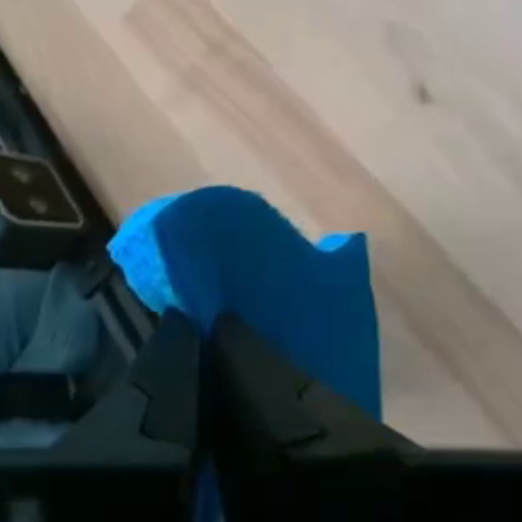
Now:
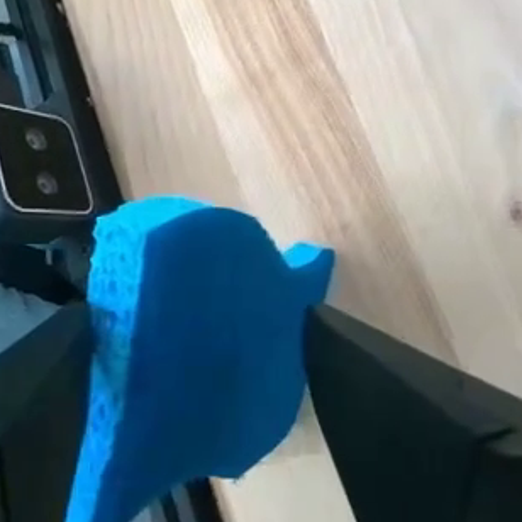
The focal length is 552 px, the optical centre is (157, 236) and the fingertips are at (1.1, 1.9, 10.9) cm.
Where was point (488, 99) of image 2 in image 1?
[373, 23]
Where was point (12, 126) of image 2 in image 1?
[0, 165]
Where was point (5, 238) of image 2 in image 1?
[11, 258]
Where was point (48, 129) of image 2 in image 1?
[31, 168]
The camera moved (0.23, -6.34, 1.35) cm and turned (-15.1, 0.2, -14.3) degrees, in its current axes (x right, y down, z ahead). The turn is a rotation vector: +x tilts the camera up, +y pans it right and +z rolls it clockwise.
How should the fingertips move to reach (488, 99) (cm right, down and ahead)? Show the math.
Same point in image 1: (373, 23)
Lens distortion: small
Without the rotation = (373, 23) rotated by (15.1, -0.2, 14.3) degrees = (472, -92)
Disparity in y = -92 - 99 = -191 px
Pixels from centre = -92 - 236 = -328 px
Depth = (focal length * move down - pixels from centre * move ahead) / disparity = (552 * (-6.34) - (-328) * 1.35) / (-191) = (-3499.68 - (-442.8)) / (-191) = -3056.88 / (-191) = 16.0 cm
Right of the camera = (x - centre x) * depth / focal length = (488 - 157) * 16.0 / 552 = 9.6 cm
Down from the camera = (y - centre y) * depth / focal length = (99 - 236) * 16.0 / 552 = -4.0 cm
Offset = (right, down, depth) - fingertips = (9.6, -4.0, 16.0) - (1.1, 1.9, 10.9) = (8.5, -5.9, 5.1) cm
Between the fingers? no
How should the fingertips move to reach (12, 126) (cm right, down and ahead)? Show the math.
Same point in image 1: (0, 165)
Lens distortion: small
Without the rotation = (0, 165) rotated by (15.1, -0.2, 14.3) degrees = (28, -32)
Disparity in y = -32 - 126 = -158 px
Pixels from centre = -32 - 236 = -268 px
Depth = (focal length * move down - pixels from centre * move ahead) / disparity = (552 * (-6.34) - (-268) * 1.35) / (-158) = (-3499.68 - (-361.8)) / (-158) = -3137.88 / (-158) = 19.9 cm
Right of the camera = (x - centre x) * depth / focal length = (12 - 157) * 19.9 / 552 = -5.2 cm
Down from the camera = (y - centre y) * depth / focal length = (126 - 236) * 19.9 / 552 = -4.0 cm
Offset = (right, down, depth) - fingertips = (-5.2, -4.0, 19.9) - (1.1, 1.9, 10.9) = (-6.3, -5.9, 9.0) cm
Between the fingers? no
